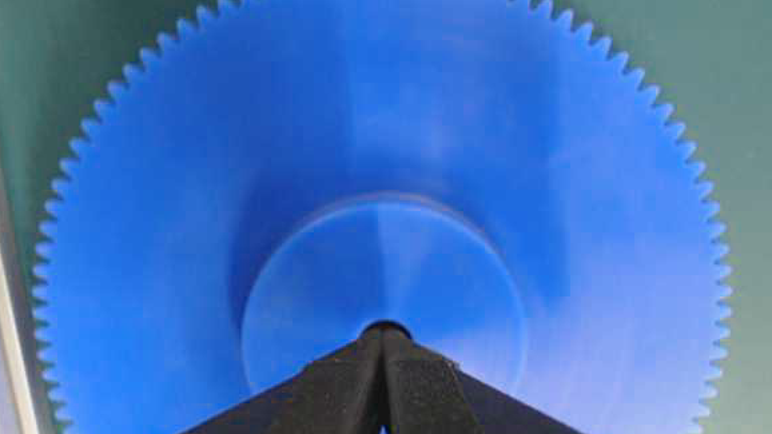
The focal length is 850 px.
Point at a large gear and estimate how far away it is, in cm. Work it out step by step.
Location: (311, 170)
Edges: (44, 234), (725, 251)
Apparent size = sqrt((725 - 44)^2 + (251 - 234)^2) = 681 px
Real size: about 15.4 cm
Depth = focal length * real size / apparent size = 850 * 15.4 / 681 = 19.2 cm
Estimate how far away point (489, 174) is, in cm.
18.8
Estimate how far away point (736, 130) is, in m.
0.197
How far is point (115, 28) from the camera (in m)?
0.187
